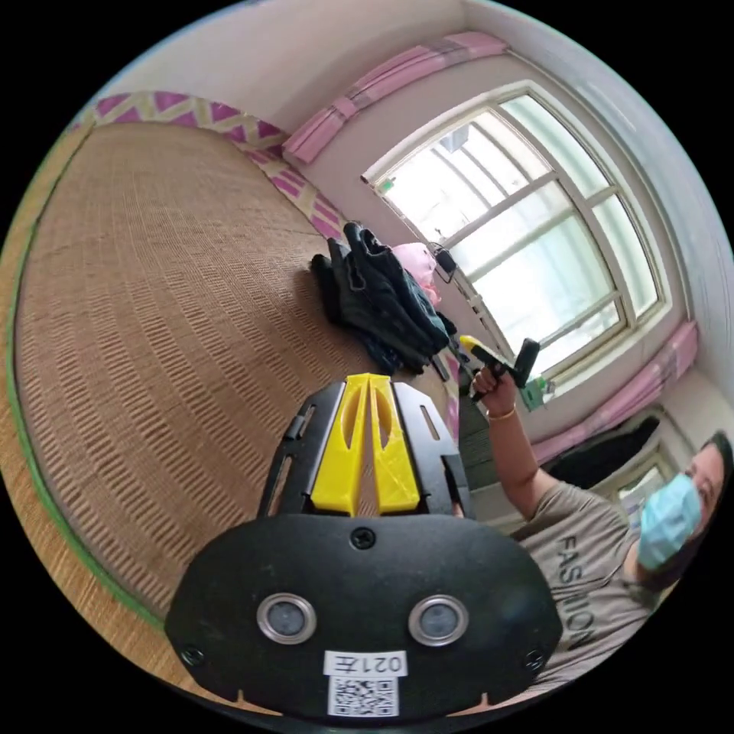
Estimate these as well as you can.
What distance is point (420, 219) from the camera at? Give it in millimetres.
~1410 millimetres.
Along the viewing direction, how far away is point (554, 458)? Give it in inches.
~47.6 inches.
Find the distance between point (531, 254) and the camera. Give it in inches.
~48.2 inches.
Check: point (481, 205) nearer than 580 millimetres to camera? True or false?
False.
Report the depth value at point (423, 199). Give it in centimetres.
~132.1 centimetres.
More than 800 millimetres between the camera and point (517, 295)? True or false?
True.
